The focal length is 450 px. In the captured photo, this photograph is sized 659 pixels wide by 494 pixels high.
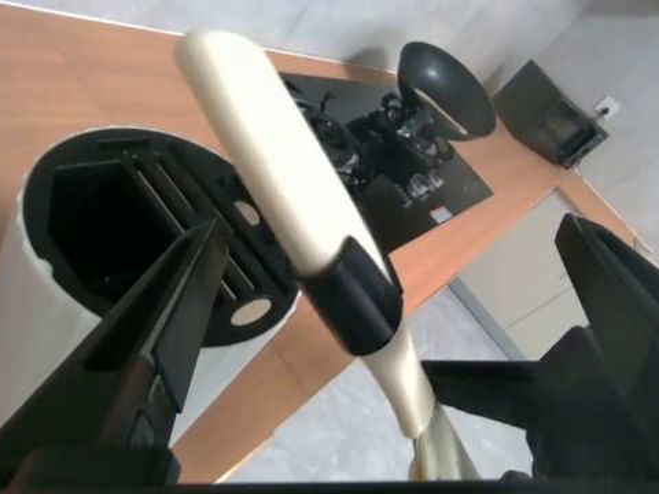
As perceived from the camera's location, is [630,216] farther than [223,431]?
Yes

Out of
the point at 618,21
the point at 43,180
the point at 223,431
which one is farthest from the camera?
the point at 618,21

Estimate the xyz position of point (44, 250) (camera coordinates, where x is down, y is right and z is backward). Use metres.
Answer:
(0.001, -0.117, -0.191)

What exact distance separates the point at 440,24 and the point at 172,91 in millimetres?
743

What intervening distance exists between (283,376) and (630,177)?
63.79 inches

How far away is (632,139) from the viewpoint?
1.515 metres

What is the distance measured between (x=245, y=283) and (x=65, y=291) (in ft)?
0.246

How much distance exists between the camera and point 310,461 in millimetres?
1332

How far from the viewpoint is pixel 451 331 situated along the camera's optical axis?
78.29 inches

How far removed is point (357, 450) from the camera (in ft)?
4.732

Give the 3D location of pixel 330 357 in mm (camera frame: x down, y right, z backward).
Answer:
(127, 2, -510)

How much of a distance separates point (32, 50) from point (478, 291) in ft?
6.133

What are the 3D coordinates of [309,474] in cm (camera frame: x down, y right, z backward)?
(66.6, -5.5, -129.6)

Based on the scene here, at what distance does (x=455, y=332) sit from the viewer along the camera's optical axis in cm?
198.9

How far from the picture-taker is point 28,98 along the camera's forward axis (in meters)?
0.483

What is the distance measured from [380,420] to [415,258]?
1.087 meters

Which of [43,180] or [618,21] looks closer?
[43,180]

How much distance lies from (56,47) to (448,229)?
0.611 metres

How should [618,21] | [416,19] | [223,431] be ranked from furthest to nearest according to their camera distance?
1. [618,21]
2. [416,19]
3. [223,431]

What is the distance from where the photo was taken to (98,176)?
228 mm

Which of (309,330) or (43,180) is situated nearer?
(43,180)

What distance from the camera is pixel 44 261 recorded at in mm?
189

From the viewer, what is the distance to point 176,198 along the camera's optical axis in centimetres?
23.5
